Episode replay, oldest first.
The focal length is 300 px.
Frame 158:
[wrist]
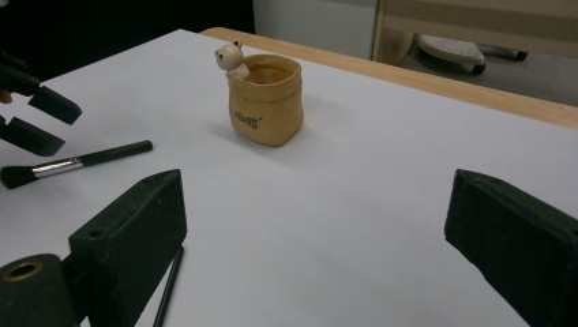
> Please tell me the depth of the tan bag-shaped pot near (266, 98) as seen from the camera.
Maybe 0.287 meters.
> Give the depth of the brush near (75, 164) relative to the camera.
The brush near (75, 164) sits about 0.317 meters away.
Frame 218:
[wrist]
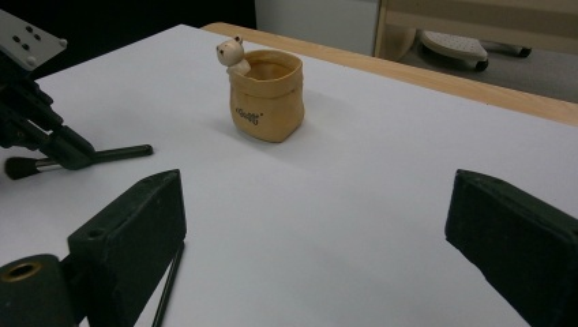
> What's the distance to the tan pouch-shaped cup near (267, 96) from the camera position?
Roughly 0.287 meters.
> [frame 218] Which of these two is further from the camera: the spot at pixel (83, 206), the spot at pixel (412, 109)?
The spot at pixel (412, 109).
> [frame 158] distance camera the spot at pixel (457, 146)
About 0.316 meters from the camera.
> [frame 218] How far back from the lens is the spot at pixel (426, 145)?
I'd say 0.316 meters.
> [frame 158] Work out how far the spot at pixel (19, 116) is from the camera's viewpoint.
Its depth is about 0.406 meters.
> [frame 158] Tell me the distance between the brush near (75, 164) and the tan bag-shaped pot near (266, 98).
About 0.220 meters apart.
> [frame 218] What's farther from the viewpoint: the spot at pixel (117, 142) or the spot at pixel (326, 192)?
the spot at pixel (117, 142)
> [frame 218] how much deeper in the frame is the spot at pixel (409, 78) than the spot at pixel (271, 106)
About 0.162 meters.
